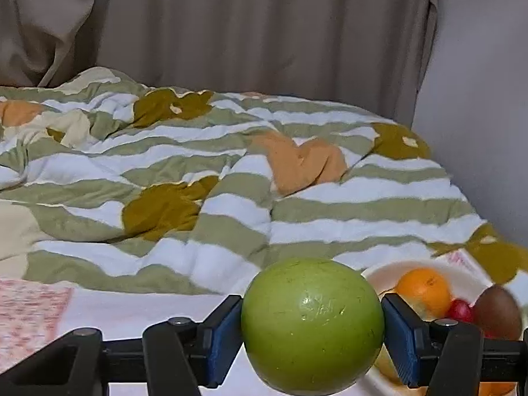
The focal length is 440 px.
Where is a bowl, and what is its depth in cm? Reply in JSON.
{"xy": [467, 284], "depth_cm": 45.7}
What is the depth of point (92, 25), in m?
1.124
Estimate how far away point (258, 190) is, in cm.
83.7
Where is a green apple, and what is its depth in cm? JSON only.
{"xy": [312, 324], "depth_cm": 12.6}
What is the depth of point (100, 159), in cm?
86.7
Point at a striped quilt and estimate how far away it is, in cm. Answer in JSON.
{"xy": [109, 182], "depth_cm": 79.0}
